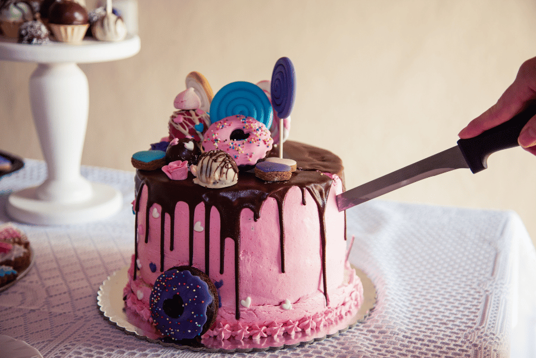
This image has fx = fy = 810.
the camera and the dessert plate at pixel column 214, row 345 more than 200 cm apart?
Nope.
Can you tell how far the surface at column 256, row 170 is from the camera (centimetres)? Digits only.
75.2
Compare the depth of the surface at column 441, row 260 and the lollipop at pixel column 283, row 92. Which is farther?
surface at column 441, row 260
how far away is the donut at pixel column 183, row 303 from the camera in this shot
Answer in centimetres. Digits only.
73.1
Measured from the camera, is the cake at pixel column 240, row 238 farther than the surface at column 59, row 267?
Nope.
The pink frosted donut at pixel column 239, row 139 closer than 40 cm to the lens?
Nope.
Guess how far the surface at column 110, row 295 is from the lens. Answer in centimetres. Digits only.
82.6
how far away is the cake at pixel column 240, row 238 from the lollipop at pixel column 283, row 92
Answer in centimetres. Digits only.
14.6
